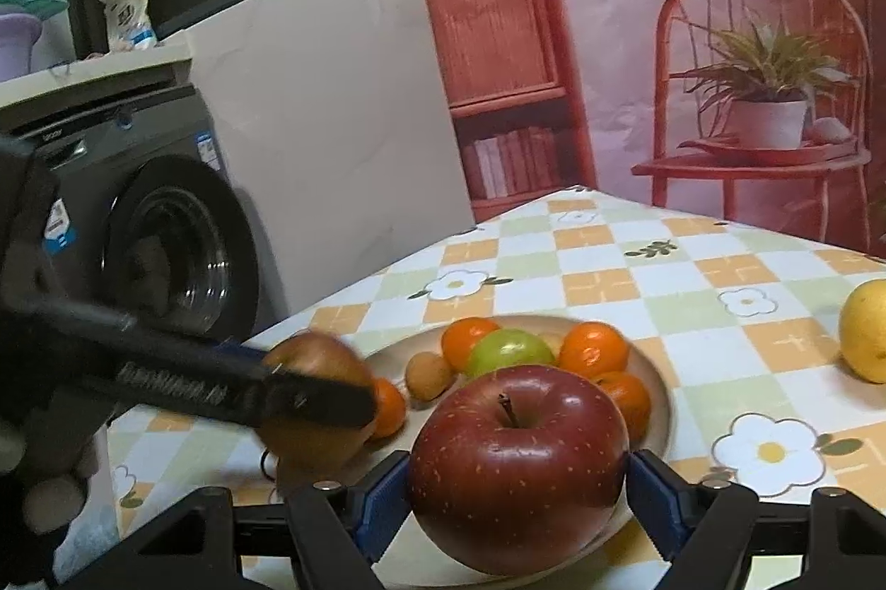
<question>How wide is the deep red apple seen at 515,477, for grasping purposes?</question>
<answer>Close to 51 mm.</answer>
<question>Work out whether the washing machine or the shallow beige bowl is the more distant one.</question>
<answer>The washing machine, it's more distant.</answer>
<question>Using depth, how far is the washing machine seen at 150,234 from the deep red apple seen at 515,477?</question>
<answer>About 1183 mm.</answer>
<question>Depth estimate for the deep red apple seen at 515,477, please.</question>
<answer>It's about 112 mm away.</answer>
